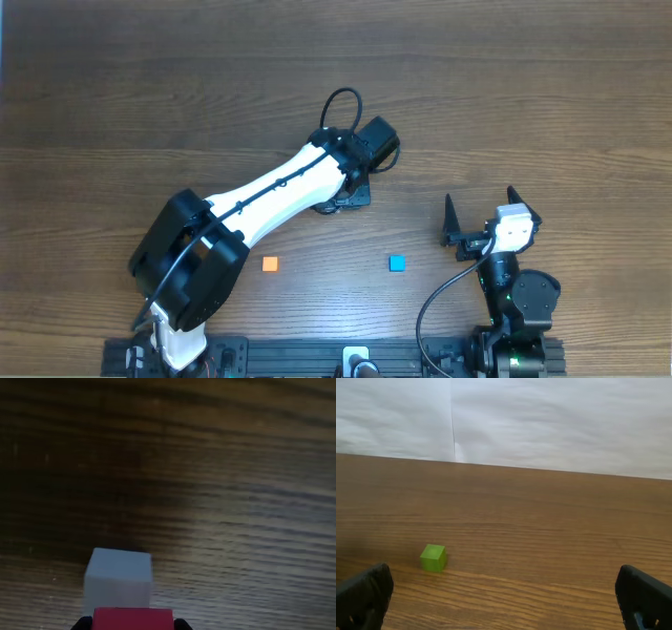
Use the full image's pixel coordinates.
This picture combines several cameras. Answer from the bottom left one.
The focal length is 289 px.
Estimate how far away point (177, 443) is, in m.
0.117
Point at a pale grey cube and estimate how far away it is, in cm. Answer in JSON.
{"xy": [117, 577], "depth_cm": 11.0}
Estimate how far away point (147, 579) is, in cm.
10.9
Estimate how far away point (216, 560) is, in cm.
13.2
